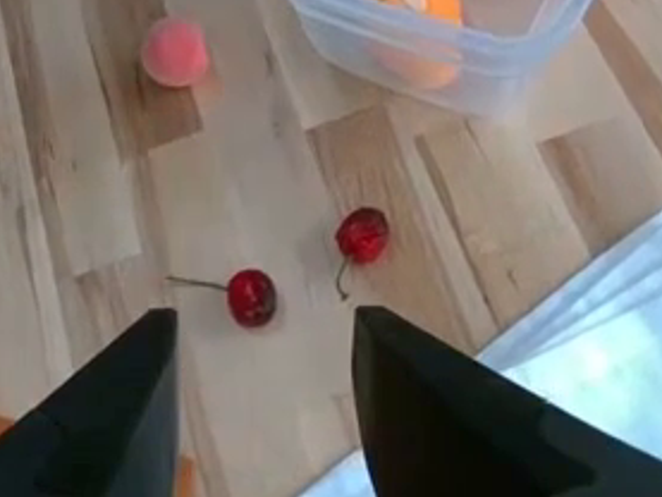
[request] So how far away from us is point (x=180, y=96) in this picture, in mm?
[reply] Roughly 371 millimeters.
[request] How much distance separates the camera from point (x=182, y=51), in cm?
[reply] Roughly 35.7 centimeters.
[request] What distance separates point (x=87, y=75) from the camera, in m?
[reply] Roughly 0.379 meters.
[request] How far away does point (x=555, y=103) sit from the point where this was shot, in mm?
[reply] Roughly 356 millimeters.
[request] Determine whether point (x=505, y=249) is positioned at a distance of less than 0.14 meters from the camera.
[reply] No.
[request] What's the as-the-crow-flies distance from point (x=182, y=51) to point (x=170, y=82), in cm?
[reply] Roughly 1.6 centimeters.
